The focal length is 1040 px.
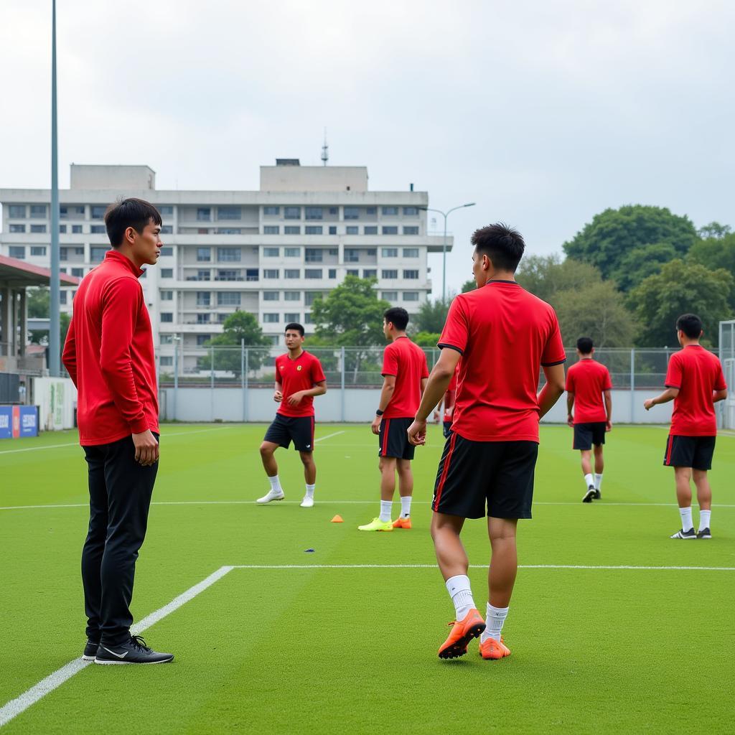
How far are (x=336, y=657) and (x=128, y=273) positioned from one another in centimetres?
213

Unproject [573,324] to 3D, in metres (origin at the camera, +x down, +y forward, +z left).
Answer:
(-2.75, 66.69, -13.24)

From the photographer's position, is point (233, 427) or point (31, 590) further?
point (233, 427)

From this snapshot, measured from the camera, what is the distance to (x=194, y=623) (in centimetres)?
595

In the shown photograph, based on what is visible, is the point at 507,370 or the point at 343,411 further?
the point at 343,411

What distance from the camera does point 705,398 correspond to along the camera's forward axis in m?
9.55

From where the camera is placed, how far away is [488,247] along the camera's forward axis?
5234 millimetres

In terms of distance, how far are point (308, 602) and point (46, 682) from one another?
7.29 feet

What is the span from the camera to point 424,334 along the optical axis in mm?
70000

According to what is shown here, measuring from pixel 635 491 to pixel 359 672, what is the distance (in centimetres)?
1093

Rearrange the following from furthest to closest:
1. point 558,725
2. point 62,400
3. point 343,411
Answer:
1. point 343,411
2. point 62,400
3. point 558,725

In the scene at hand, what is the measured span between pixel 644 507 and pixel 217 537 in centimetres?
575

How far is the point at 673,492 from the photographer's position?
48.5 ft

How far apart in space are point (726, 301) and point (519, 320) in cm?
6550

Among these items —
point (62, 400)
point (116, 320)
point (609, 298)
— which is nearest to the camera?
point (116, 320)

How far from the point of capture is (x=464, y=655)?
17.1ft

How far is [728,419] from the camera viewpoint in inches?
1640

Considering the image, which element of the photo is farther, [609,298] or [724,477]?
[609,298]

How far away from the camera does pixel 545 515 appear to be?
464 inches

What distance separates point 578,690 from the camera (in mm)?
4566

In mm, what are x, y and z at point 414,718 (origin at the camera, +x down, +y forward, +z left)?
(1393, 4117, -187)

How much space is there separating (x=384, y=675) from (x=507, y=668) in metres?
0.61

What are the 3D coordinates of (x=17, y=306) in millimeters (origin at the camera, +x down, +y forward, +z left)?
(-2832, 47812, 16149)
